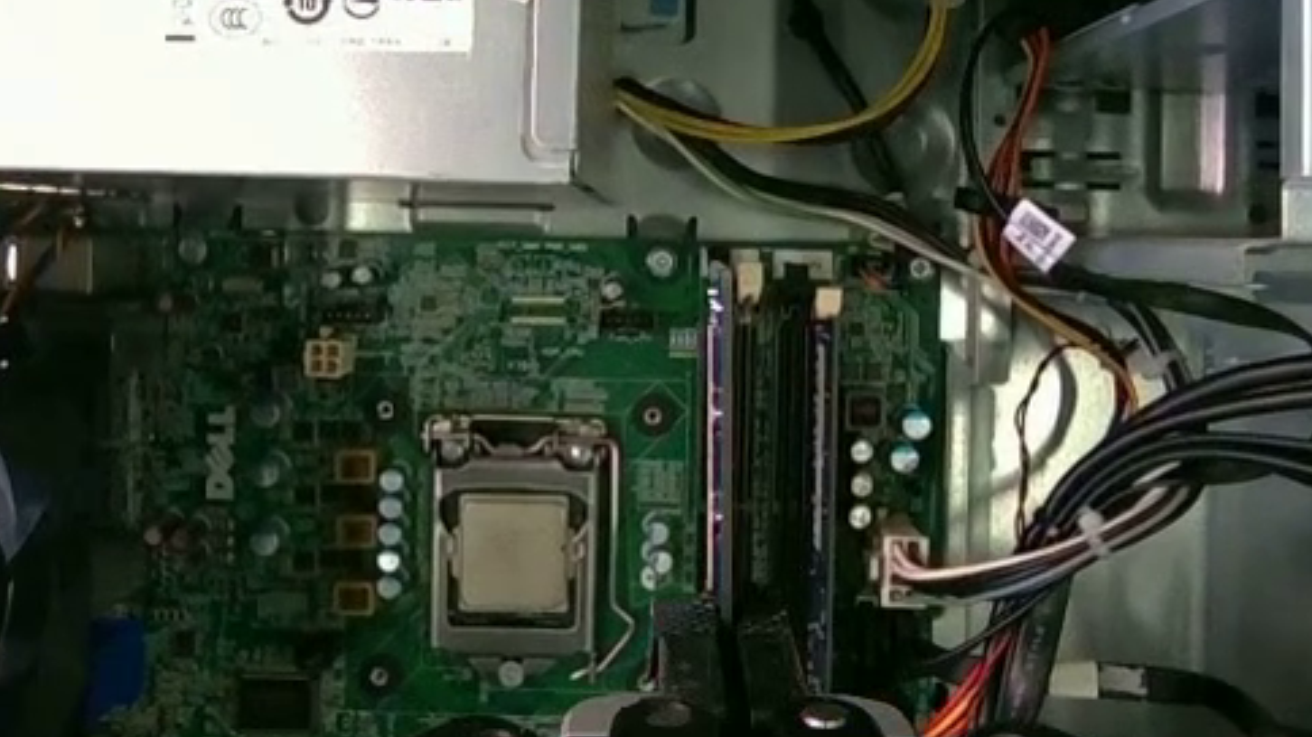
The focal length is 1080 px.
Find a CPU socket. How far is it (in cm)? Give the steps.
Location: (516, 586)
Edge pixels: (517, 418), (517, 657)
Span in the image = 657 - 418 = 239 px
Real span ≈ 6.5 cm
Distance from the camera = focal length * real span / span in the image = 1080 * 6.5 / 239 = 29.4 cm
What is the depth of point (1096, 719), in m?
0.31
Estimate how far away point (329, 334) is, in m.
0.30
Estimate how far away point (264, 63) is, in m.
0.16
